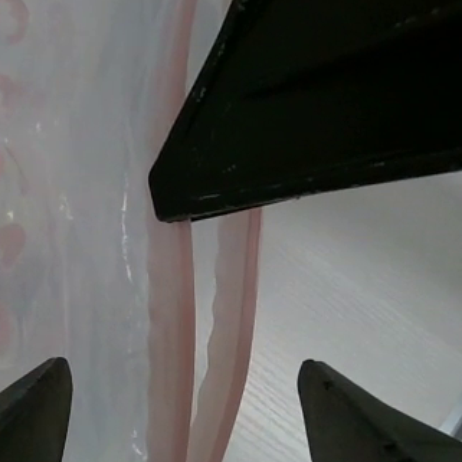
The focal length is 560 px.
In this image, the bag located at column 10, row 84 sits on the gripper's left.
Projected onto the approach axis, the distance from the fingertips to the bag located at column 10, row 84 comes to 9.7 inches.
